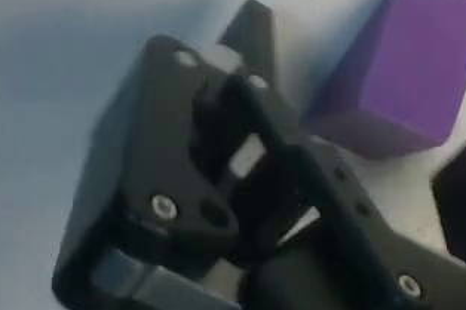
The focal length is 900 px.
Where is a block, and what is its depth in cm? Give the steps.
Position in the image: (391, 98)
Opposite edges: (355, 40), (461, 102)
Span in the image = sqrt((461 - 355)**2 + (102 - 40)**2) = 123 px
True span ~ 3.3 cm
Depth = focal length * true span / span in the image = 900 * 3.3 / 123 = 24.1 cm
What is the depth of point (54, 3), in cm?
24.8
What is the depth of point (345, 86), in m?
0.247
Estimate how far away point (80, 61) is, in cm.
25.9
